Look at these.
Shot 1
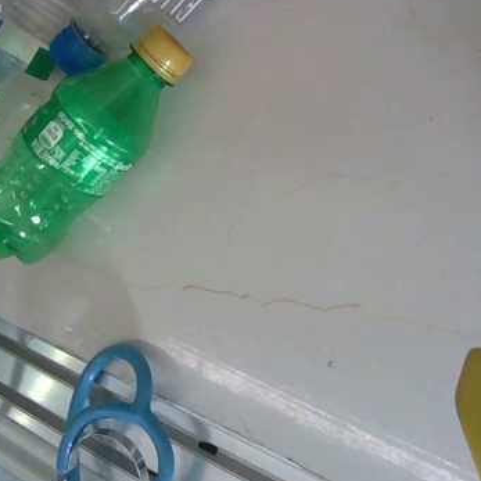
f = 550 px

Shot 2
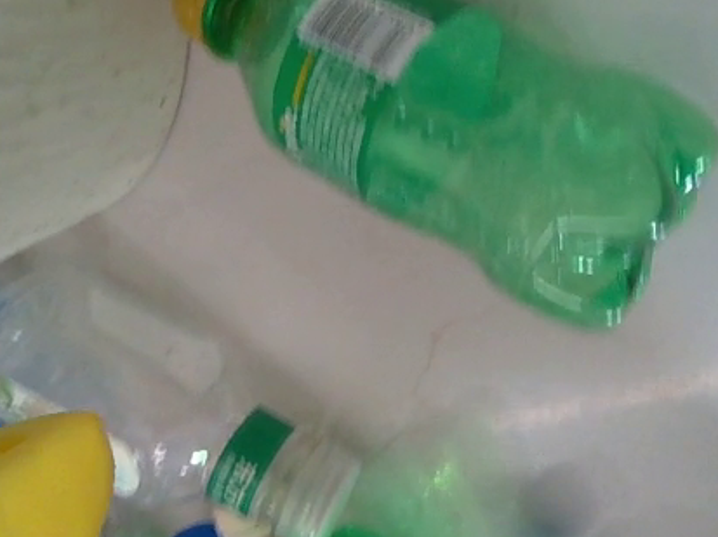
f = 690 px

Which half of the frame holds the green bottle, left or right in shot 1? Left.
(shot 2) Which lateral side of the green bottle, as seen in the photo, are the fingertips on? Left.
